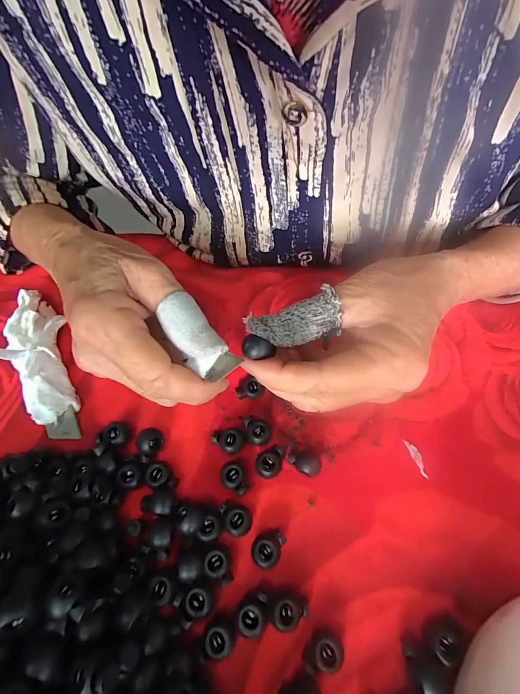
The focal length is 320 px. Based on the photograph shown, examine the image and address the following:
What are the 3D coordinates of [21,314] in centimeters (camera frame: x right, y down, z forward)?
(-16.2, -2.2, 21.4)

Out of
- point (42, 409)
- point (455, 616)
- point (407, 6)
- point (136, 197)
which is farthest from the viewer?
point (136, 197)

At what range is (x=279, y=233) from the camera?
0.23 m

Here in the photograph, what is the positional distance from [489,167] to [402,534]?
0.699ft

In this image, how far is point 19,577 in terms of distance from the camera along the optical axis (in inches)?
5.34

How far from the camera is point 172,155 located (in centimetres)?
19.9

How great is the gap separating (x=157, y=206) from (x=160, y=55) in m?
0.10

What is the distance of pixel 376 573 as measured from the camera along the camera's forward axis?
166mm

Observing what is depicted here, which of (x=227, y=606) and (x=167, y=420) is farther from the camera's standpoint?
(x=167, y=420)

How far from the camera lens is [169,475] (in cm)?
18.0

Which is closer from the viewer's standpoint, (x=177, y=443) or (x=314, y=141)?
(x=314, y=141)

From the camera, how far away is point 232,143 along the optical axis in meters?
0.18

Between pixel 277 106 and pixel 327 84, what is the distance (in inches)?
1.01

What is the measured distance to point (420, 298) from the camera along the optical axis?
0.16m

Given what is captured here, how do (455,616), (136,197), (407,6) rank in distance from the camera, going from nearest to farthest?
(407,6) < (455,616) < (136,197)

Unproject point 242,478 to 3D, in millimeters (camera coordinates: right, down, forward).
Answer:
(-10, 76, 182)

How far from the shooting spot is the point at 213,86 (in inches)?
6.32

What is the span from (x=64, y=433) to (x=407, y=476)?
0.698 ft

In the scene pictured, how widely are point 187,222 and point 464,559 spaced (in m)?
0.28

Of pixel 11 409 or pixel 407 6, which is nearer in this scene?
pixel 407 6

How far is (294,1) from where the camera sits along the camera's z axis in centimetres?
12.9

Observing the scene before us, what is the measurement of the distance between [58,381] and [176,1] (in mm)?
211

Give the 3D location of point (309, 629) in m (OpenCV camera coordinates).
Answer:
(0.024, 0.138, 0.155)
